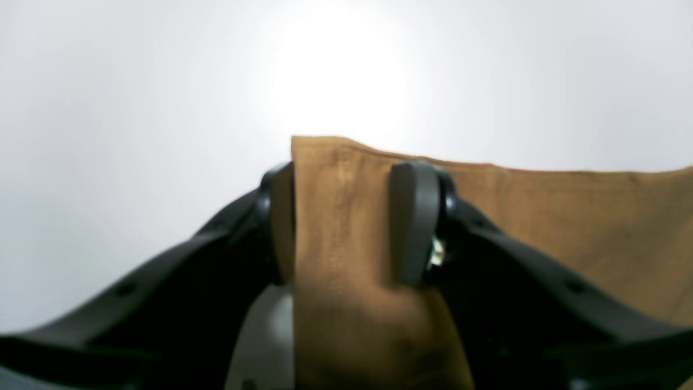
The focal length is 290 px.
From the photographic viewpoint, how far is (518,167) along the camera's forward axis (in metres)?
0.13

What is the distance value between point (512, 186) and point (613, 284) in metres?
0.06

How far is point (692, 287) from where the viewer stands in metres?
0.13

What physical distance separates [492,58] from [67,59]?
17.9 cm

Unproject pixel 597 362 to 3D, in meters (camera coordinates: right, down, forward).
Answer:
(0.035, 0.023, 0.041)

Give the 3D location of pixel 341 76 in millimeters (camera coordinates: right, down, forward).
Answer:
(-4, -52, 125)

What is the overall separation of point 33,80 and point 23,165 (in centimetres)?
3.5

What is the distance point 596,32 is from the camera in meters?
0.13

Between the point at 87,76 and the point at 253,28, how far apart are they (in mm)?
71

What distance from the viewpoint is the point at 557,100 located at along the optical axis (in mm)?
132

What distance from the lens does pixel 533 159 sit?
133 millimetres

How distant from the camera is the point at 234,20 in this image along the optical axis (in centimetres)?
12.1

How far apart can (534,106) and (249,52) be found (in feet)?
0.42

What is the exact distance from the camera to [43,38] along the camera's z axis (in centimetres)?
11.7

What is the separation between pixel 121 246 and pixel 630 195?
22.5 centimetres

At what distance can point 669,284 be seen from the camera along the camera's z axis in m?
0.13

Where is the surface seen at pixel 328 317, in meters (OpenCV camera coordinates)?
(-0.009, 0.047, 0.116)

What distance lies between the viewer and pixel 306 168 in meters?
0.11
